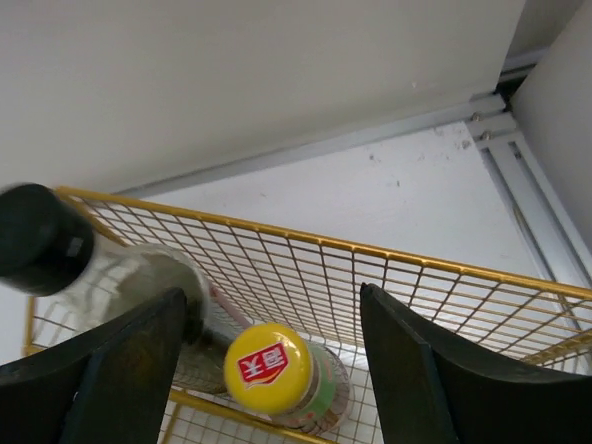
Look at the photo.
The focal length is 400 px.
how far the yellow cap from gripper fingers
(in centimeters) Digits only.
2.7
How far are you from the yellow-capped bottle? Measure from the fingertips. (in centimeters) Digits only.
3.1
